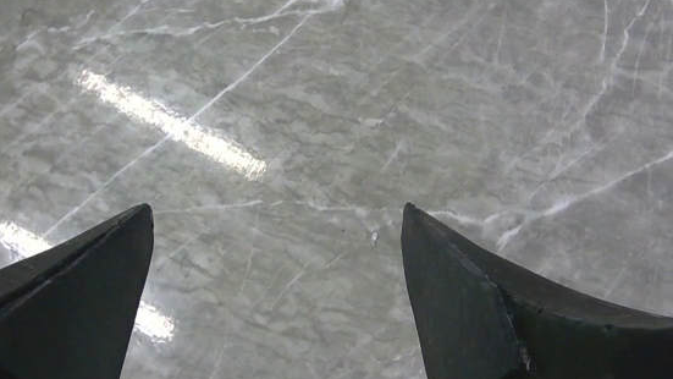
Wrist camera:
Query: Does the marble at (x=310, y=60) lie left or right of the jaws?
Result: right
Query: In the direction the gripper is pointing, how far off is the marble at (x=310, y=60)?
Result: 0.212 meters
